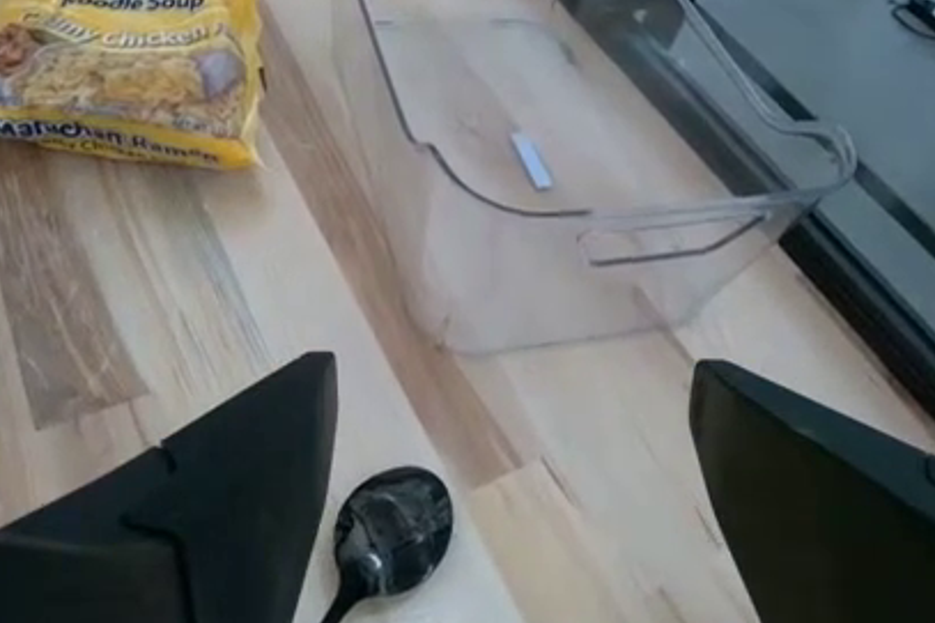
If grasping right here misses the yellow ramen packet at (113, 72), was the gripper too far to the left or right in the camera view?
right
If the gripper must move toward the yellow ramen packet at (113, 72), should it shift left or right in the camera image?
left
